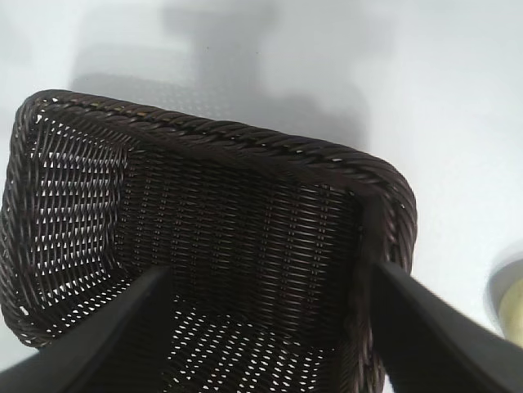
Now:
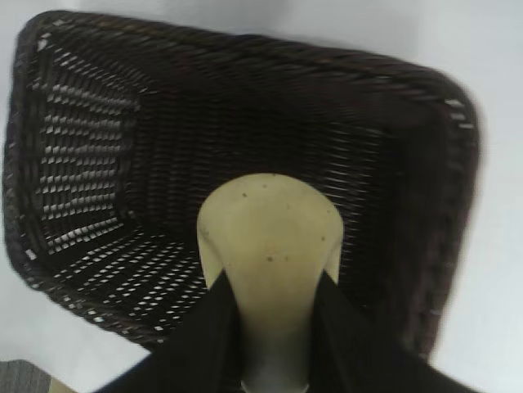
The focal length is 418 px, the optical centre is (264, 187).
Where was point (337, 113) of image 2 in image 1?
[303, 177]
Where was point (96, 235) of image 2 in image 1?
[85, 287]
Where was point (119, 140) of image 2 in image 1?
[108, 196]
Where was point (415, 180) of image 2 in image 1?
[370, 240]
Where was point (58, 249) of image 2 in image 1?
[50, 303]
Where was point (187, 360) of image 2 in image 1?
on the gripper
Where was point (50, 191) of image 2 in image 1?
[43, 249]
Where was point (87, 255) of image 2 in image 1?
[77, 308]
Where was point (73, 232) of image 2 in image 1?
[65, 286]
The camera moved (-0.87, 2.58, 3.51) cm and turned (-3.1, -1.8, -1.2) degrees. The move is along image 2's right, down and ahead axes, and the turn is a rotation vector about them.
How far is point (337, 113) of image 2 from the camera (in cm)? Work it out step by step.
Match in image 1: (303, 177)
Lens distortion: small
With the camera's turn undone = (303, 177) rotated by (3.1, 1.8, 1.2) degrees = (317, 155)
Disparity in y = 155 - 113 = 42 px
Pixels from centre = 155 - 187 = -32 px
Depth = (focal length · move down - pixels from centre · move ahead) / disparity = (418 · 2.58 - (-32) · 3.51) / 42 = (1078.44 - (-112.32)) / 42 = 1190.76 / 42 = 28.4 cm
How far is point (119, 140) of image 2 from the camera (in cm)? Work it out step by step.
Match in image 1: (108, 196)
Lens distortion: small
With the camera's turn undone = (108, 196) rotated by (3.1, 1.8, 1.2) degrees = (123, 170)
Disparity in y = 170 - 140 = 30 px
Pixels from centre = 170 - 187 = -17 px
Depth = (focal length · move down - pixels from centre · move ahead) / disparity = (418 · 2.58 - (-17) · 3.51) / 30 = (1078.44 - (-59.67)) / 30 = 1138.11 / 30 = 37.9 cm
